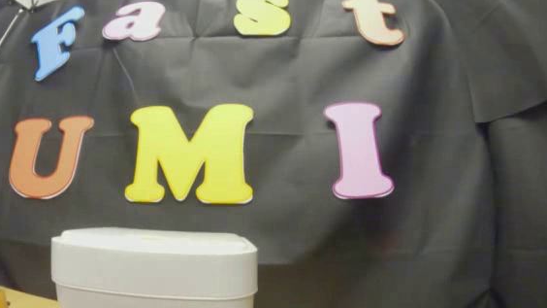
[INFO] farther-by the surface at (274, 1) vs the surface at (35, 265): 32.0 cm
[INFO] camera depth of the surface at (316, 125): 85.4 cm
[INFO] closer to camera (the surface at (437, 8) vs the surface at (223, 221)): The surface at (223, 221)
